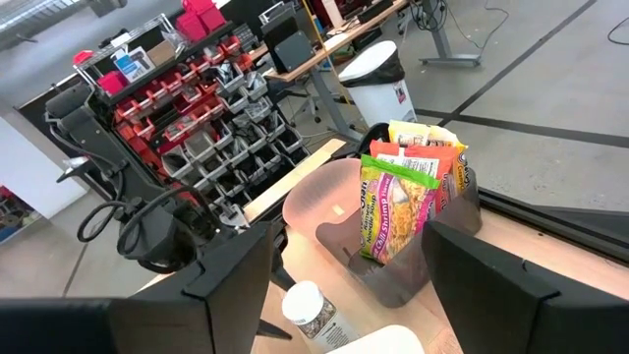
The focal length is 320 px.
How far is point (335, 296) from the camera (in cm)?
45.2
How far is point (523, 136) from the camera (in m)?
1.739
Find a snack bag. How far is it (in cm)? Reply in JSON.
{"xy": [396, 187], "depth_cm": 39.0}
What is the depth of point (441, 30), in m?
2.704
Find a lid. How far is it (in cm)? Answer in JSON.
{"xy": [380, 50], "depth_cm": 212.0}
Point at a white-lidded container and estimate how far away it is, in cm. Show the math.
Pixel: (371, 77)
Edges: (351, 95), (404, 79)
Size in pixels = √((404 − 351)² + (95 − 79)²) = 55 px
Physical size ≈ 37.4 cm
Depth = focal length × physical size / size in pixels = 320 × 37.4 / 55 = 217.6 cm
